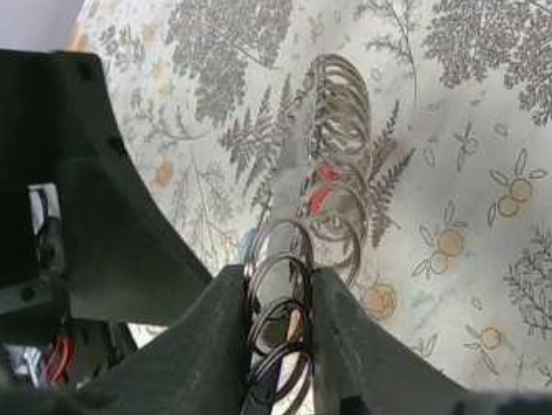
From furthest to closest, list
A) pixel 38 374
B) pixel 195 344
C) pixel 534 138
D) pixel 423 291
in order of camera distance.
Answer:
pixel 38 374, pixel 423 291, pixel 534 138, pixel 195 344

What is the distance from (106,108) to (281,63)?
0.163 meters

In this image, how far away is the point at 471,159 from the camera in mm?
269

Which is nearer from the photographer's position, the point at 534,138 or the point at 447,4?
the point at 534,138

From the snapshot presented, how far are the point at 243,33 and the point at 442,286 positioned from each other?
22.7 centimetres

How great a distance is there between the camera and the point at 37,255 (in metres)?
0.242

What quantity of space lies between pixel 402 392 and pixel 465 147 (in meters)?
0.211

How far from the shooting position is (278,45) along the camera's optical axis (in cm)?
38.7

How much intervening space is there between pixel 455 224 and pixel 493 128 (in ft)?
0.139

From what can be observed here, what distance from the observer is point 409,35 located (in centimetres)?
31.0

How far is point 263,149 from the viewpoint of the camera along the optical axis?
378 millimetres

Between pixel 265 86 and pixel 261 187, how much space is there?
0.063m

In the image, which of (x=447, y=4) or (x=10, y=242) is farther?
(x=447, y=4)

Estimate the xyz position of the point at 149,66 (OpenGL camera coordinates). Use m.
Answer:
(-0.100, 0.111, -0.511)

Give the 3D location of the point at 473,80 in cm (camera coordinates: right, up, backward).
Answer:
(8.5, 5.5, -27.6)

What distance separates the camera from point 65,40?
71.2 cm

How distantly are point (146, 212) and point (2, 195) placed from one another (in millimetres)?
56

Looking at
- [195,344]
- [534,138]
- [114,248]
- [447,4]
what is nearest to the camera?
[195,344]

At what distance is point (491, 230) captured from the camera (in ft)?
0.838

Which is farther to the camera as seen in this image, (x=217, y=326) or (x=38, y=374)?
(x=38, y=374)

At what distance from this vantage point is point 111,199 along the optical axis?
22.0 cm

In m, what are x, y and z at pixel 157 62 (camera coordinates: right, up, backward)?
(-0.092, 0.113, -0.502)

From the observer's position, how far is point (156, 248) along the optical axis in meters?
0.212
